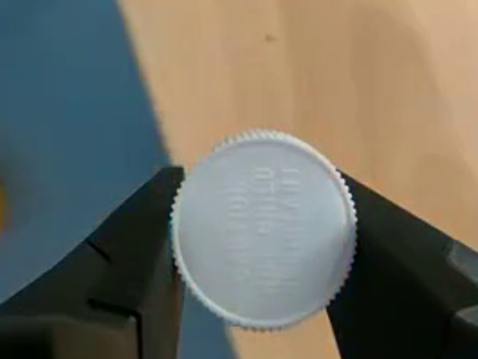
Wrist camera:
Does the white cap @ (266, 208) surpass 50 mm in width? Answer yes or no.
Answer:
no
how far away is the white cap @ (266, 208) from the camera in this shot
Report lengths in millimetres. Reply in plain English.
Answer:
From the lens, the white cap @ (266, 208) is about 77 mm away.
